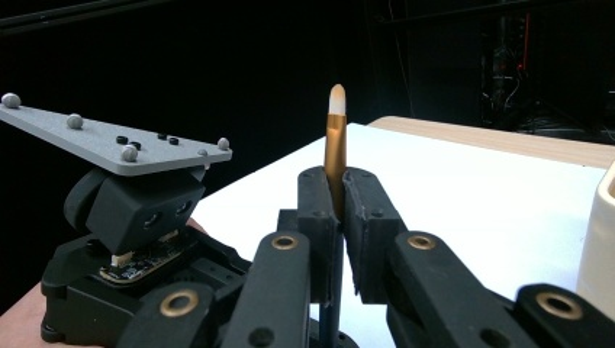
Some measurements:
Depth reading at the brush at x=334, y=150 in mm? Roughly 106 millimetres.
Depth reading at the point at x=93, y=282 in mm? Roughly 124 millimetres.
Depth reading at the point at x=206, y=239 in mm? Roughly 172 millimetres.
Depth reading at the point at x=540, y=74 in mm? Roughly 1714 millimetres.
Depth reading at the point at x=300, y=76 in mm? Roughly 1464 millimetres.
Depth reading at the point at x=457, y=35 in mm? Roughly 1397 millimetres.
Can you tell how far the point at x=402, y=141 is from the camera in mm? Roughly 550 millimetres.
